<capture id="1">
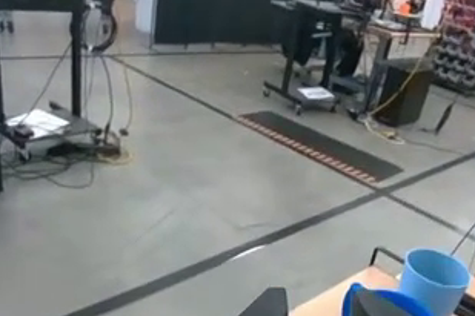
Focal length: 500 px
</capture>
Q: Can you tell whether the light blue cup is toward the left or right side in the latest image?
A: right
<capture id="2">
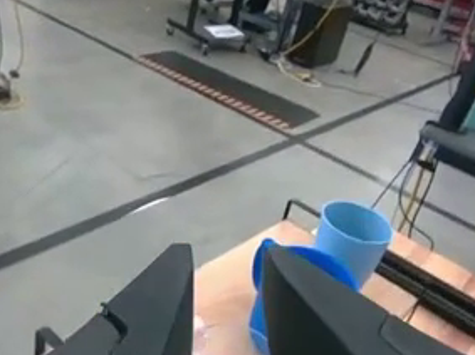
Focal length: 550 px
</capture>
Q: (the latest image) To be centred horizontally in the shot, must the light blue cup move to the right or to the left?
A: left
